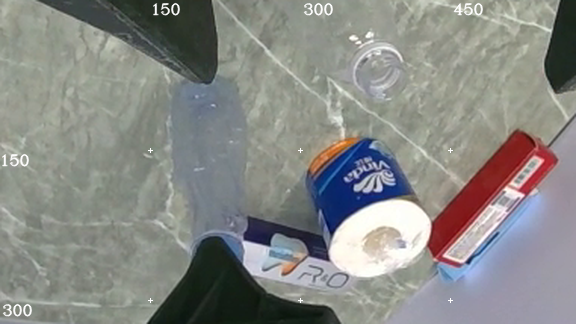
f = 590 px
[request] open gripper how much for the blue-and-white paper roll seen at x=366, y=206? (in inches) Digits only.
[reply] 4
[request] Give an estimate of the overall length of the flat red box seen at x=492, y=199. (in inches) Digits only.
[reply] 8
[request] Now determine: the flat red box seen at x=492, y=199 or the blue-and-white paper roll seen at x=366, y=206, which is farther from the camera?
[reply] flat red box
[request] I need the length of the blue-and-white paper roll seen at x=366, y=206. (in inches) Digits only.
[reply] 6
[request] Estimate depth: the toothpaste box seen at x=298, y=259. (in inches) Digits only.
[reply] 26
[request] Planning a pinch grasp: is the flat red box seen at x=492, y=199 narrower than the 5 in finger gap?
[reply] Yes
